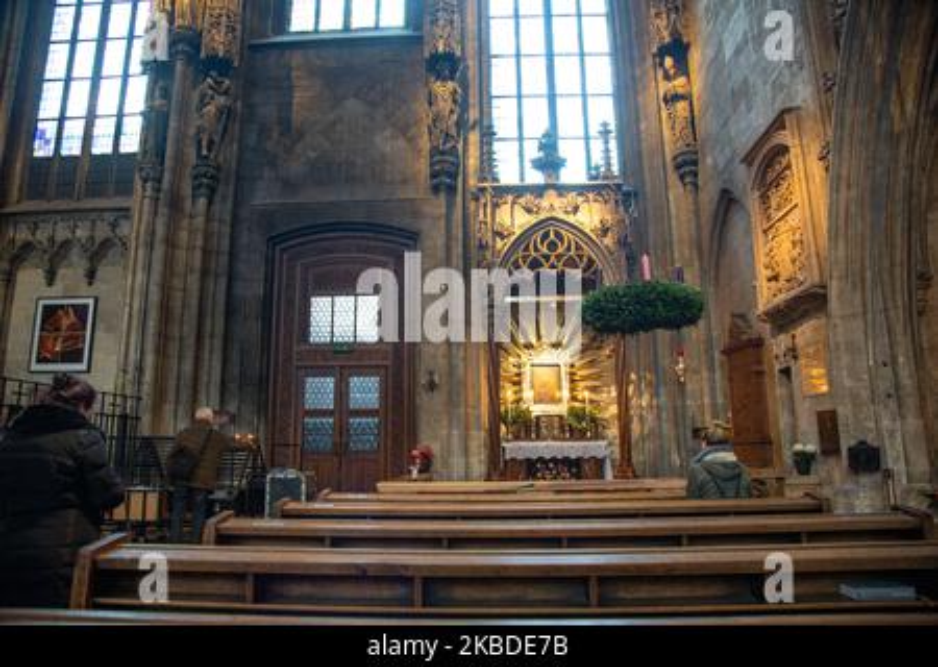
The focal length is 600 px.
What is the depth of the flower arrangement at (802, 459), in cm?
673.0
